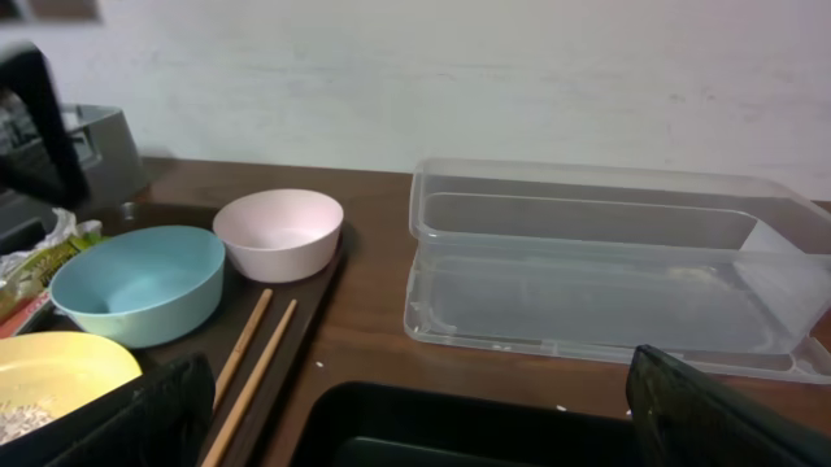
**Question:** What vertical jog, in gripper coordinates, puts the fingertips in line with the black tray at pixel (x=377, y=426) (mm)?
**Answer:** 142 mm down

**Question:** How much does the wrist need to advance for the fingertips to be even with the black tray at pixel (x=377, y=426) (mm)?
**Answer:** ~111 mm

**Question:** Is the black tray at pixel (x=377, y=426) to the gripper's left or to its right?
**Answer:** left

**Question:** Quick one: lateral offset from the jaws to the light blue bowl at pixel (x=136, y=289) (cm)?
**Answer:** 24.2 cm left

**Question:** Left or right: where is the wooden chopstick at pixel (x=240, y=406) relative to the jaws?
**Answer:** left

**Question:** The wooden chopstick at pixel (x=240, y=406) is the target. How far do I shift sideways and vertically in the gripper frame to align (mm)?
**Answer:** 110 mm left; 143 mm down

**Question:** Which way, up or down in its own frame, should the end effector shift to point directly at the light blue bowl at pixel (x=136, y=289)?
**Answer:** down

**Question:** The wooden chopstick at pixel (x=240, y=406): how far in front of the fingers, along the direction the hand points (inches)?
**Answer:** ~4.9 in

